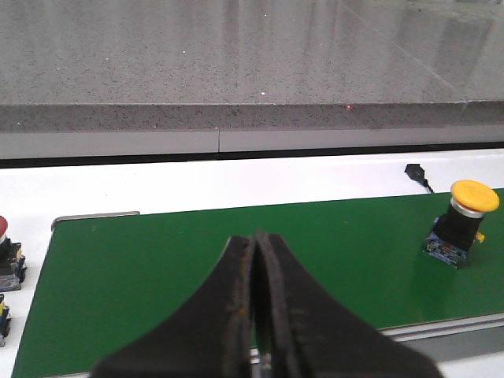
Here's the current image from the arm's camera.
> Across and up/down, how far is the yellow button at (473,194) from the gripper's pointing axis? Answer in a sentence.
The alignment correction needed for the yellow button at (473,194) in the tool frame is 19.6 centimeters right and 6.6 centimeters down.
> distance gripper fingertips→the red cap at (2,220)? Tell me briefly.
33.4 centimeters in a straight line.
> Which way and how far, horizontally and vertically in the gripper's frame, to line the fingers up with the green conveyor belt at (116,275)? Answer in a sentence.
In gripper coordinates, pointing the fingers straight at the green conveyor belt at (116,275) calls for a shift of 11.2 centimeters left and 12.4 centimeters down.
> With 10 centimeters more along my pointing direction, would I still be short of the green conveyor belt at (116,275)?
Yes
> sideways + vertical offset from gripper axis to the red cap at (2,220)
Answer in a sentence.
The sideways and vertical offset from the gripper's axis to the red cap at (2,220) is 22.6 centimeters left and 9.4 centimeters down.
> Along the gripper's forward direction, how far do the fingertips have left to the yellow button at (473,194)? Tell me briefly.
Still 21.3 centimeters.
